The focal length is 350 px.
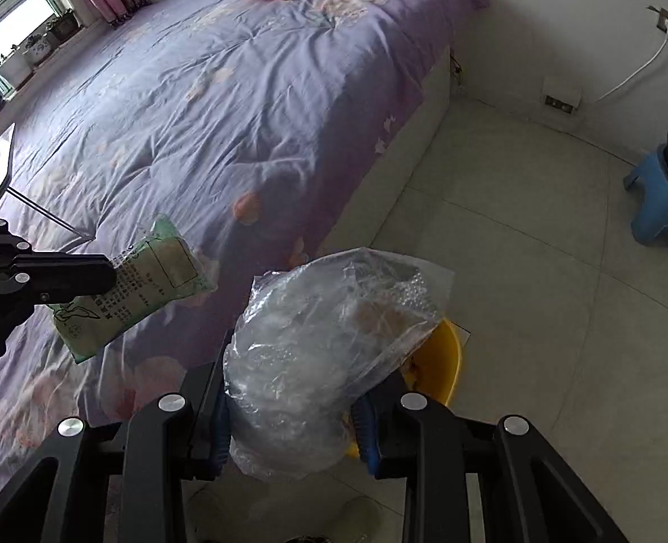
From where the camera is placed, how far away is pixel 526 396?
69.3 centimetres

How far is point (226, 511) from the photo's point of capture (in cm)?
67.7

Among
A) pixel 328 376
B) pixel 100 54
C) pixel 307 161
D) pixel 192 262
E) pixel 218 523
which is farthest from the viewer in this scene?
pixel 100 54

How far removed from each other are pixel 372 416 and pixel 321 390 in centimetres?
1.4

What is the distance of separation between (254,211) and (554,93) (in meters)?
1.121

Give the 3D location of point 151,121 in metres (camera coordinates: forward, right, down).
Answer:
(0.689, -0.429, -0.357)

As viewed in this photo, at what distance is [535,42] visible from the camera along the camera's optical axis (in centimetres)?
79.7

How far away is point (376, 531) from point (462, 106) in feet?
4.402

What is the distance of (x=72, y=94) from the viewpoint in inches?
41.39

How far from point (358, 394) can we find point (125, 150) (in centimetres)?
81.3

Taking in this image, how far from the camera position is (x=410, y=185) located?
1014 mm

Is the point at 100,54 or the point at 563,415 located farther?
the point at 100,54

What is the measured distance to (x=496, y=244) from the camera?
880 mm

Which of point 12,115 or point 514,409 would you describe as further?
point 12,115

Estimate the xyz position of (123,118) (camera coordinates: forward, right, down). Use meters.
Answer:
(0.740, -0.557, -0.408)

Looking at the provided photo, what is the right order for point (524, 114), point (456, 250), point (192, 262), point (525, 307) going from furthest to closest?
1. point (524, 114)
2. point (456, 250)
3. point (525, 307)
4. point (192, 262)

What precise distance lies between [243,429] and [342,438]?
0.025 metres

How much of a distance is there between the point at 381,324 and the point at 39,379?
1.840ft

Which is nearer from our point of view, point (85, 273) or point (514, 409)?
point (85, 273)

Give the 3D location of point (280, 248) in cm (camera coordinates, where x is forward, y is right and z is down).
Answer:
(47.2, -7.3, -3.2)

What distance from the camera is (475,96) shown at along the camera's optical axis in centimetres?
112.5

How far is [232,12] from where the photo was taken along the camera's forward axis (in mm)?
920

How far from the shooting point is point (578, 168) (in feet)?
3.061
